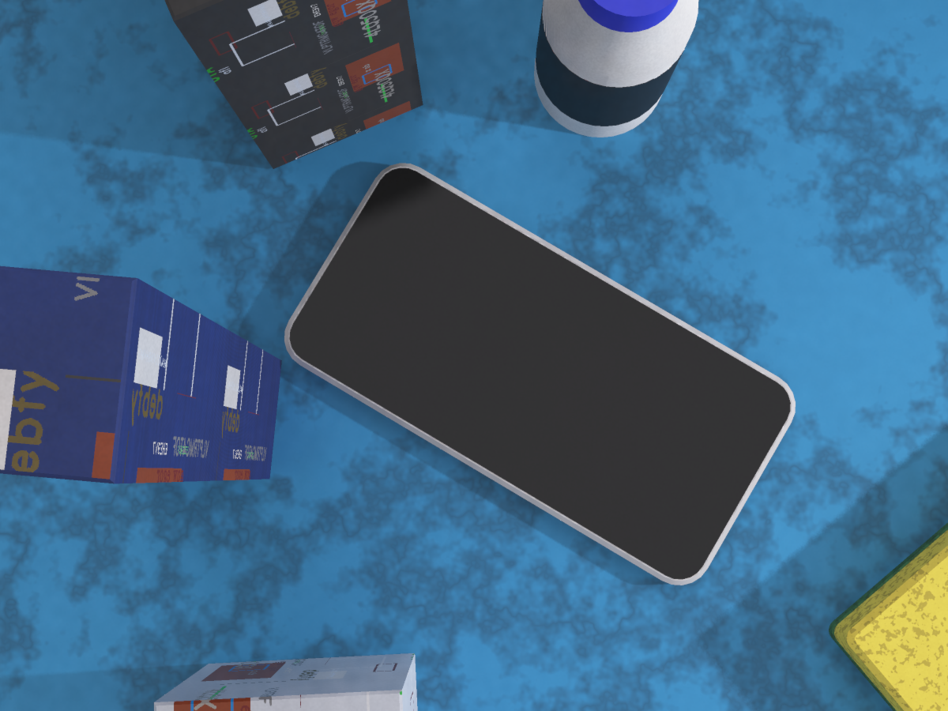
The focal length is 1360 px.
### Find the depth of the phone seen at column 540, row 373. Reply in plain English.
The depth is 44.3 cm.

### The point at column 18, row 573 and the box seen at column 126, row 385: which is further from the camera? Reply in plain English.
The point at column 18, row 573 is deeper.

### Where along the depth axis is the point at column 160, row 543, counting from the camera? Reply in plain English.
Its depth is about 44.7 cm.

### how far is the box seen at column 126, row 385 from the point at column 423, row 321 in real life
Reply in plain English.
approx 19.3 cm

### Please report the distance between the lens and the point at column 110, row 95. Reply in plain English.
The point at column 110, row 95 sits about 46.0 cm away.

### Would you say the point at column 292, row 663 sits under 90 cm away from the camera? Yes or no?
Yes.

